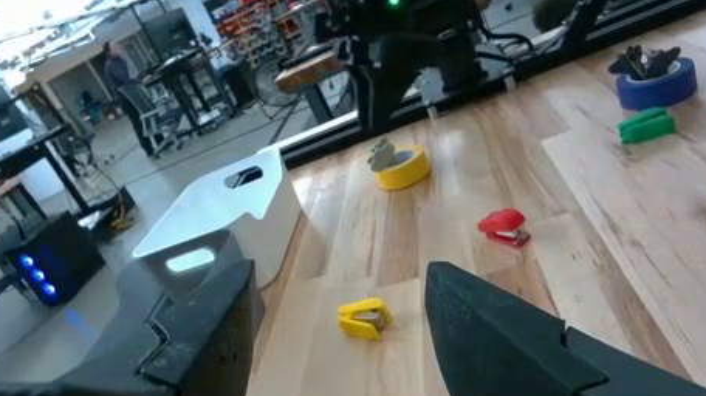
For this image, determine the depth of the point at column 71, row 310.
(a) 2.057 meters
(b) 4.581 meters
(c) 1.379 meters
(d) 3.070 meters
d

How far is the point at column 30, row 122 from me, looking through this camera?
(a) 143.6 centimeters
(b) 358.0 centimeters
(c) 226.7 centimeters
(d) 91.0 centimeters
b

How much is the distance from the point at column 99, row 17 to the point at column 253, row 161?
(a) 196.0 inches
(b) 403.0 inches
a

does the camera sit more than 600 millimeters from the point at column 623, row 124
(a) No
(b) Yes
a

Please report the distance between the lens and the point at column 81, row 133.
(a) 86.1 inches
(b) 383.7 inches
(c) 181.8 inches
c

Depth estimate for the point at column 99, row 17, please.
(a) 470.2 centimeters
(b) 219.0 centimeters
a

